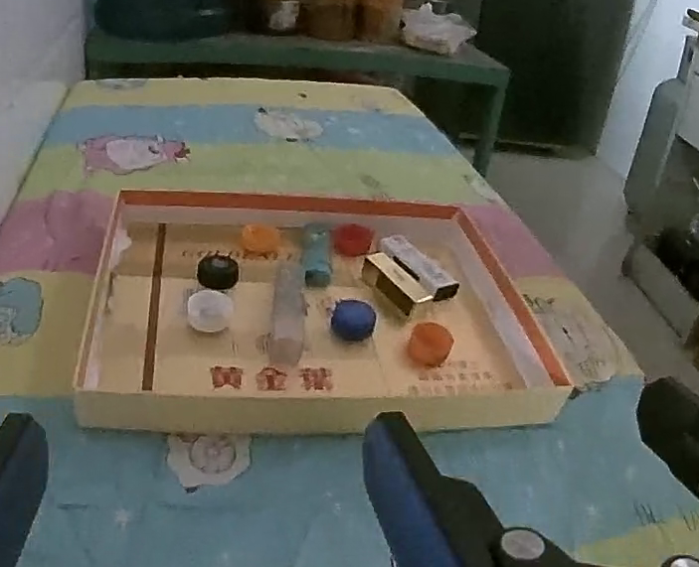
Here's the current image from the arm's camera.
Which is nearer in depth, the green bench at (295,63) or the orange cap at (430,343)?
the orange cap
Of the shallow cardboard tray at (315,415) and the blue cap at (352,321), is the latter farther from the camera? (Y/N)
Y
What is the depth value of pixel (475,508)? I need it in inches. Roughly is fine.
about 4 in
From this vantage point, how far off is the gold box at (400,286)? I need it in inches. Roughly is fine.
about 18 in
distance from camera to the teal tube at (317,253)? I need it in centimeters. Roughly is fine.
about 47 cm
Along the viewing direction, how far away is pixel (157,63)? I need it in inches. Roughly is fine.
about 39 in
